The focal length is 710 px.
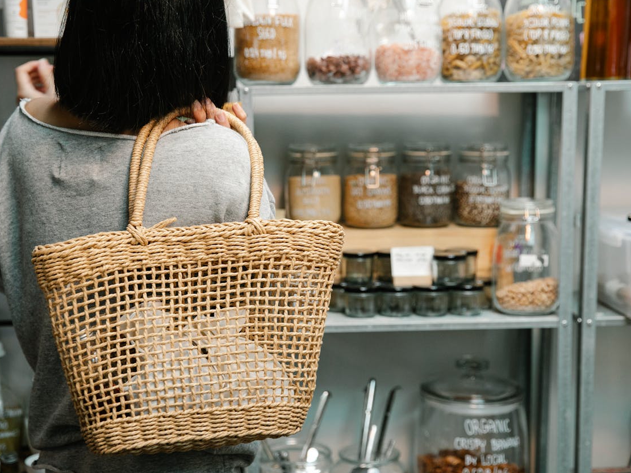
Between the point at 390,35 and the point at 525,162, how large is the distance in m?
0.56

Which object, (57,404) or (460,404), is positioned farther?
(460,404)

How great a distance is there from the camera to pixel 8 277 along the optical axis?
0.89m

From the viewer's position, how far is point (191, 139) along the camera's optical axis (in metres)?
0.81

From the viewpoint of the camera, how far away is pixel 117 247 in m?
0.73

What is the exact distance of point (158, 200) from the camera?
791 mm

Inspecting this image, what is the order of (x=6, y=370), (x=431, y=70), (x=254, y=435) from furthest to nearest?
(x=6, y=370), (x=431, y=70), (x=254, y=435)

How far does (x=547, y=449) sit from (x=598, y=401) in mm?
237

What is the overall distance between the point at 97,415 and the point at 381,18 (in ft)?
3.60

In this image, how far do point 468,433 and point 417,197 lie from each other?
0.56 metres

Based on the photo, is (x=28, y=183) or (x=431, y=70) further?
(x=431, y=70)

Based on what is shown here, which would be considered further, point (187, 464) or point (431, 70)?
point (431, 70)

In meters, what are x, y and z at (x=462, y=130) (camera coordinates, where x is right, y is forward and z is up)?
(0.38, 1.84, 0.27)

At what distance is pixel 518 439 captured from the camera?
5.44 ft

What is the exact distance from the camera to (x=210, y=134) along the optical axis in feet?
2.67

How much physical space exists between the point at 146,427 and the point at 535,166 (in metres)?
1.36

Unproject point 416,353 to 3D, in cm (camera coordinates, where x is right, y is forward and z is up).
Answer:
(27, 191, -32)

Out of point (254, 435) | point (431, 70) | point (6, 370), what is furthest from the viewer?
point (6, 370)

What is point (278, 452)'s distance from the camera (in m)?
1.67

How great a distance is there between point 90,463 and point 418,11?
109 cm

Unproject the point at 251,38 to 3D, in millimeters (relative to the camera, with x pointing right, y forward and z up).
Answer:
(-132, 1450, 407)

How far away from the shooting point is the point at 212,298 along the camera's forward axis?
0.79m

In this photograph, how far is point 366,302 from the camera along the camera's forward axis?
5.19ft
